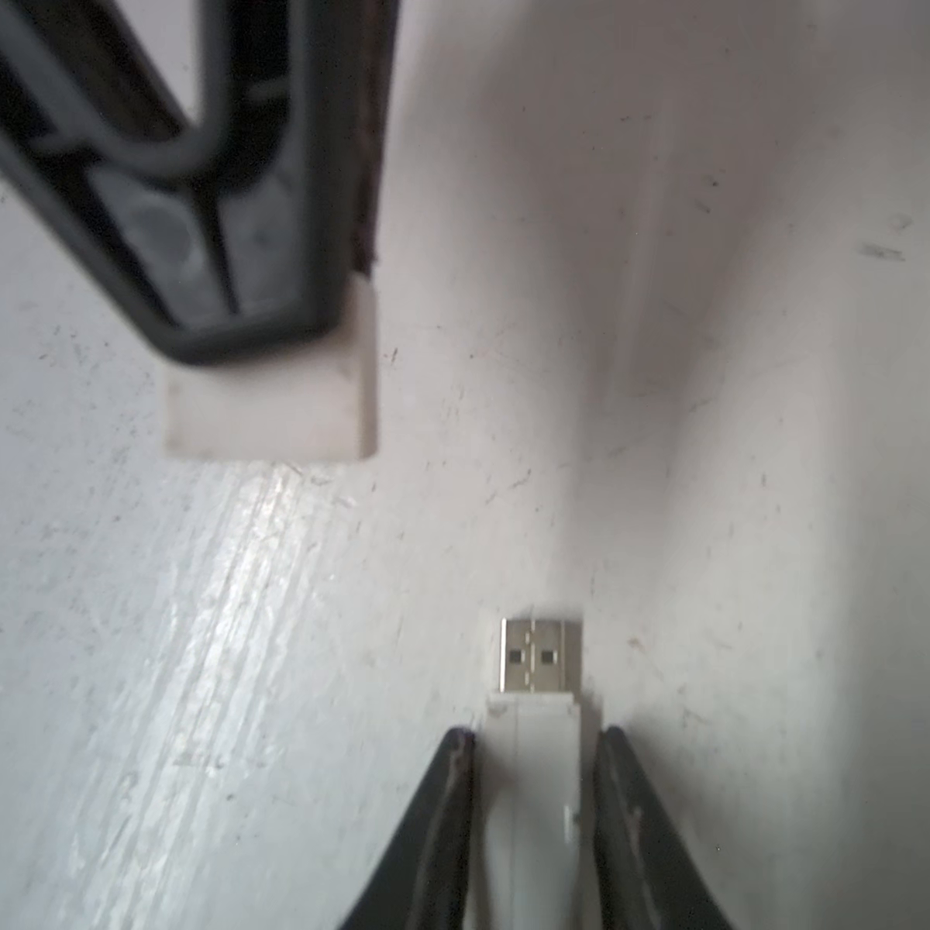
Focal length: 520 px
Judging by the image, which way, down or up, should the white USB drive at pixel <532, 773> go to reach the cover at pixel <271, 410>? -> up
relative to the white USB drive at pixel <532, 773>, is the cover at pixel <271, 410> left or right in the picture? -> left
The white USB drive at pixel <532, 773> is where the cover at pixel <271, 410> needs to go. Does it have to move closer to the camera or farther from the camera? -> farther
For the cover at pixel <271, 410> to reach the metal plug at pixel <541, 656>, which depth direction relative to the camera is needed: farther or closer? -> farther
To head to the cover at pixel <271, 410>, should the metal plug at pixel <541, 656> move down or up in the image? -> up
